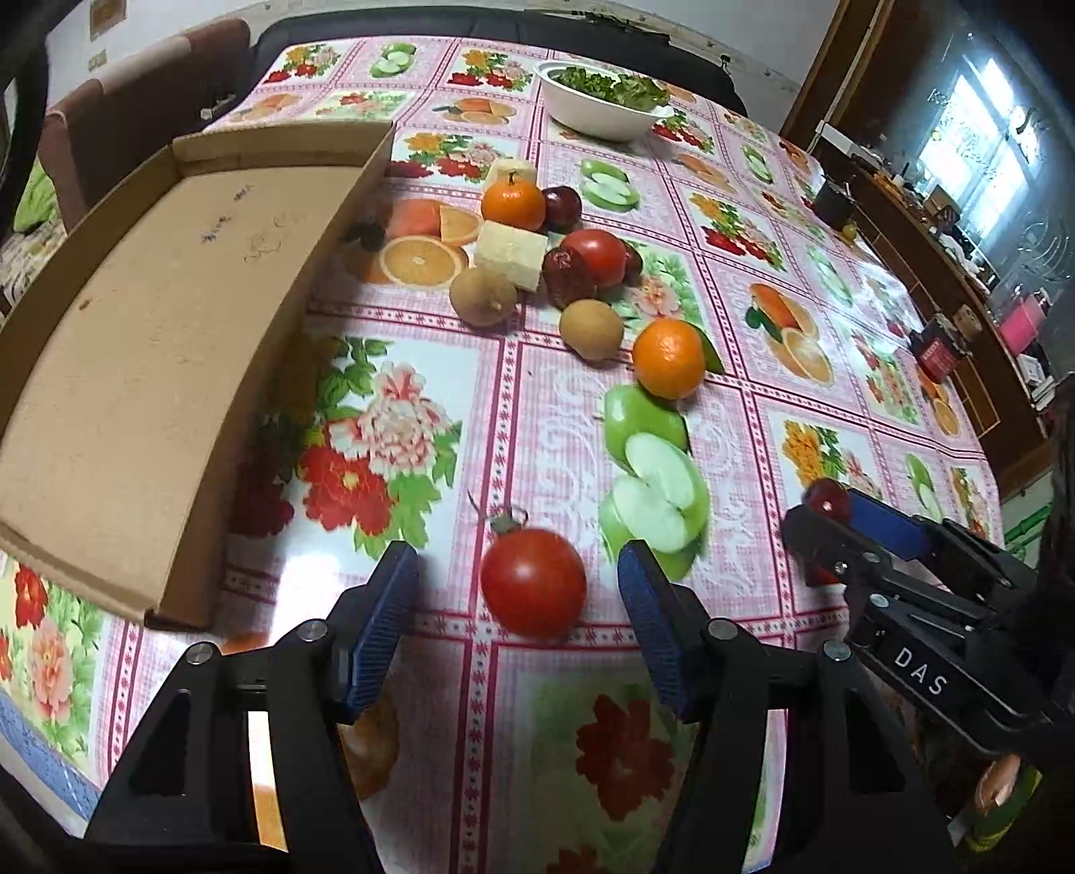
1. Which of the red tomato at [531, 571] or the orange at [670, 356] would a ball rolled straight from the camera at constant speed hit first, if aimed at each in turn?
the red tomato
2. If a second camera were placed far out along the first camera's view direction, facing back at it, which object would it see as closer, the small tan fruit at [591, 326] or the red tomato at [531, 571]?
the small tan fruit
